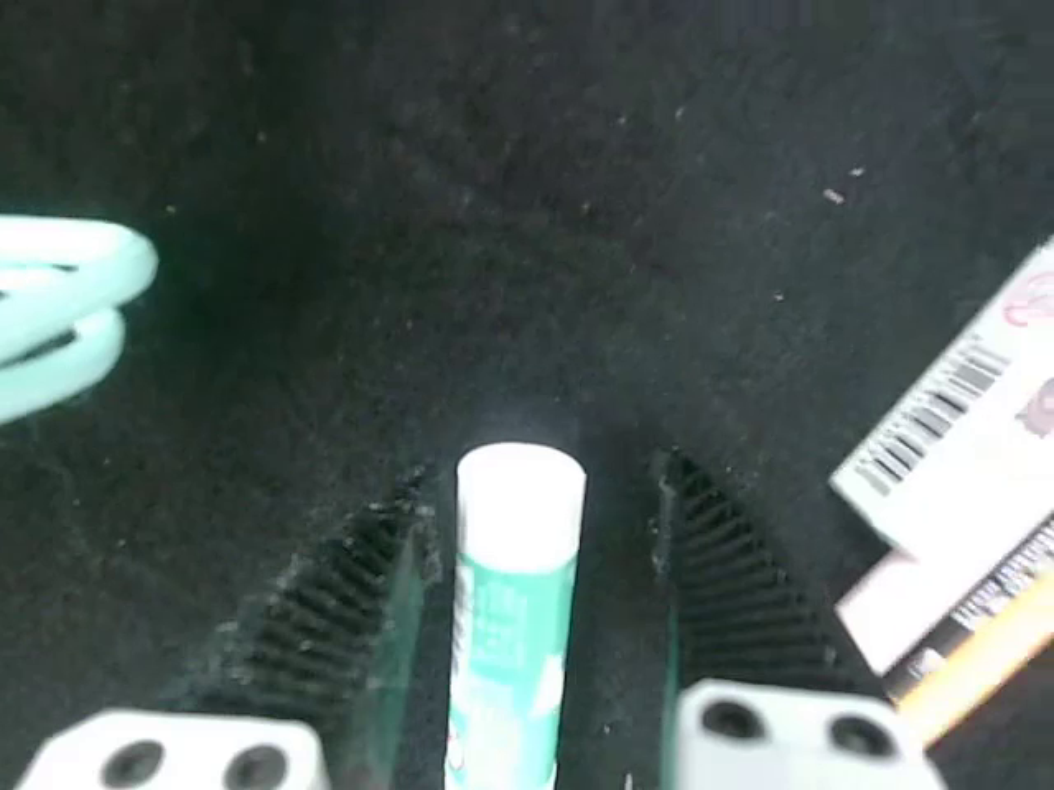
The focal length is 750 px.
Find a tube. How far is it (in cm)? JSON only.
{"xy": [517, 560], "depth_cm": 11.3}
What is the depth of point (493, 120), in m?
0.111
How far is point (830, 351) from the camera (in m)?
0.125
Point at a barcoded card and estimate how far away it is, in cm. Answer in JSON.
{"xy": [964, 478], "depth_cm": 12.3}
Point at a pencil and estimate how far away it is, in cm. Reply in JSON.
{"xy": [972, 665], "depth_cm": 13.6}
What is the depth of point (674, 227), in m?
0.117
